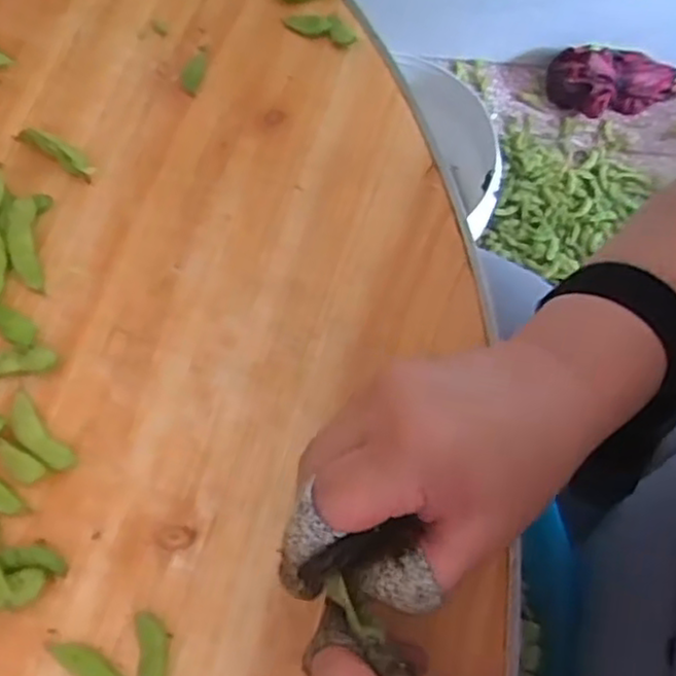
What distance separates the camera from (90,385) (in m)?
0.358

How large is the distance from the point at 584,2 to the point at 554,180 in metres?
0.302

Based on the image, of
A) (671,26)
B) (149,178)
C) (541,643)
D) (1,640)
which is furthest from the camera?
(671,26)

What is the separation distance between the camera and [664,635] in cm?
34.9

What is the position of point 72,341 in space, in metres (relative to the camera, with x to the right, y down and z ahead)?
(-0.133, 0.002, 0.366)

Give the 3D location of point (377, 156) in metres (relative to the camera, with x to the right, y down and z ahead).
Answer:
(0.022, -0.101, 0.413)

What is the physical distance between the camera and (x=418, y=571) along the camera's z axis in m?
0.259

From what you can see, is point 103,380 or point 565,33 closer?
point 103,380

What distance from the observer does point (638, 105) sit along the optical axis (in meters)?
1.346

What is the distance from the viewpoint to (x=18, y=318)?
367 millimetres

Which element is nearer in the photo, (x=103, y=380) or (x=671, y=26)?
(x=103, y=380)

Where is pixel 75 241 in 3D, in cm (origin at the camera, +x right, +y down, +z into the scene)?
(-14.0, -5.2, 39.0)

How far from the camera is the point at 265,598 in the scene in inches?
12.71

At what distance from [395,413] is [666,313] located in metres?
0.125

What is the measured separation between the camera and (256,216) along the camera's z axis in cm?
39.9

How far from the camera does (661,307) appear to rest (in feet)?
0.974

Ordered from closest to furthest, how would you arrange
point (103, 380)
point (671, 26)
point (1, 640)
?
point (1, 640) → point (103, 380) → point (671, 26)

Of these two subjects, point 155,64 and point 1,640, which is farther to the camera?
point 155,64

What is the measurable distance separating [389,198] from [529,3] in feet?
3.709

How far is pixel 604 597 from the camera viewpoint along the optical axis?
40.8 centimetres

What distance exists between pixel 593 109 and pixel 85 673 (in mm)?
1310

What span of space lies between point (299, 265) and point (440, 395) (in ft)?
0.491

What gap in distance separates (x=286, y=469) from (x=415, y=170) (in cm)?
18.2
